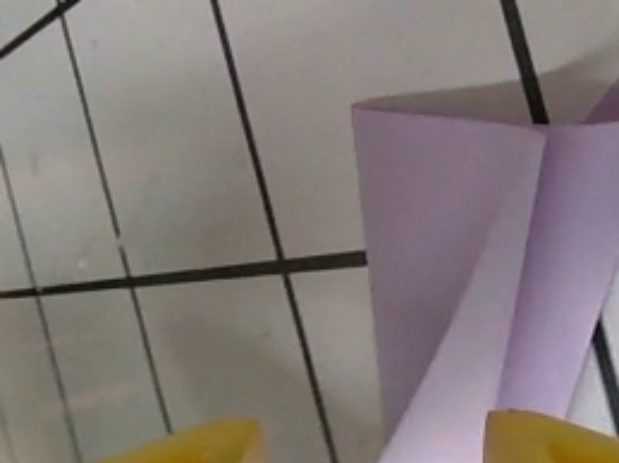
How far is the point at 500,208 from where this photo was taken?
0.184 metres

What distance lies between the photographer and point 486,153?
18.6cm

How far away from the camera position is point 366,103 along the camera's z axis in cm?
21.4

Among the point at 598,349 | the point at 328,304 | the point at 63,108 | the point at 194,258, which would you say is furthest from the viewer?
the point at 63,108

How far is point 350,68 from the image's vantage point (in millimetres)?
215

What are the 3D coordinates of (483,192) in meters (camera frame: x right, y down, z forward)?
(0.035, -0.008, 0.190)

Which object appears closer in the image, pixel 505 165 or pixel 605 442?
pixel 605 442

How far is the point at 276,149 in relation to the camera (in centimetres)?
24.7

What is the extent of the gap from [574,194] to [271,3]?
0.324ft

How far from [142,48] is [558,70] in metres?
0.160

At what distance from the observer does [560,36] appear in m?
0.166

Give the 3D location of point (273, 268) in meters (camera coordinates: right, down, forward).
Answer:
(-0.010, 0.010, 0.263)

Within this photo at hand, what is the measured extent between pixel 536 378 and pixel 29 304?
0.971ft

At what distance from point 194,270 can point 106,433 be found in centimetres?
12.4

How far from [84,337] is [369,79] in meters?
0.219

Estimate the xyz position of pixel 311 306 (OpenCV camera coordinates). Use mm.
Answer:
(1, 19, 252)

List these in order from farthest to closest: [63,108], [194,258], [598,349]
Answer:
[63,108] > [194,258] > [598,349]

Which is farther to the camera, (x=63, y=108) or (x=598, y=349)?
(x=63, y=108)

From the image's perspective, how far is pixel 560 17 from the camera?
0.165 m

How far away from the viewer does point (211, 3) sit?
25.4 centimetres

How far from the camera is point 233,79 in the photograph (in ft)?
0.840

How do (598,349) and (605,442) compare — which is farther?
(598,349)

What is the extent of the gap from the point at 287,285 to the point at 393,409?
0.047 meters
